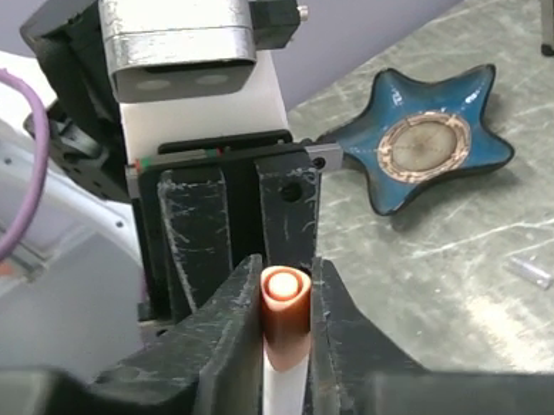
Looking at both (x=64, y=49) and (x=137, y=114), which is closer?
(x=137, y=114)

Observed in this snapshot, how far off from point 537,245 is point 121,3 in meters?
0.45

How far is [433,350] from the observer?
484 millimetres

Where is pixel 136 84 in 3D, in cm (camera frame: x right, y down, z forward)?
(-4.2, -3.7, 17.1)

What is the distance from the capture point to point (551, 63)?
62.1 centimetres

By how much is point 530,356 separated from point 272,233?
0.34m

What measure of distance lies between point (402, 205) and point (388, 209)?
0.01 m

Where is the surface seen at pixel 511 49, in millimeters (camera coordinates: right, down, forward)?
(286, -193, 662)

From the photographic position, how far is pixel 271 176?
190 millimetres

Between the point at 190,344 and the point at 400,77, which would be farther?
the point at 400,77

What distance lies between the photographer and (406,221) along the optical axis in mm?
577

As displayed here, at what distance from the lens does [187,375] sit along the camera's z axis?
7.7 centimetres

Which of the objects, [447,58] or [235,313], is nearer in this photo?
[235,313]

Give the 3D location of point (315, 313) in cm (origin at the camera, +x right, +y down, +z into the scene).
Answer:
(0.7, 2.0, 10.8)

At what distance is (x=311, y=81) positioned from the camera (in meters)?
0.79

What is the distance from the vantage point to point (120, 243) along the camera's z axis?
1.595ft

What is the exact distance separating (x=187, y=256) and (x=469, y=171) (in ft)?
1.38

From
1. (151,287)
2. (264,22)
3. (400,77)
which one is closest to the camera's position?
(264,22)

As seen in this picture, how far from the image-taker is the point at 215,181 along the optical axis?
0.19 meters

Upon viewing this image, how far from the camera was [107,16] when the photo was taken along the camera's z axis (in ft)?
0.51

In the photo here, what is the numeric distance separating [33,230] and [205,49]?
0.70m

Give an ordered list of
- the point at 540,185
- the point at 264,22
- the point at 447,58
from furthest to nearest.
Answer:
the point at 447,58 > the point at 540,185 > the point at 264,22

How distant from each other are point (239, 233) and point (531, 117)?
0.49 metres
